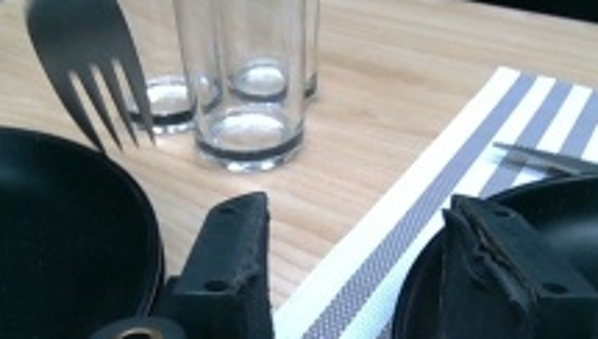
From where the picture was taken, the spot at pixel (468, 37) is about 18.2 inches away.
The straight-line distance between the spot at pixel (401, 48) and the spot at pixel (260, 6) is 8.0 inches.
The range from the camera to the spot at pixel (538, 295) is 2.8 inches.
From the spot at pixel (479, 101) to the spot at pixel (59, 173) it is 9.5 inches.
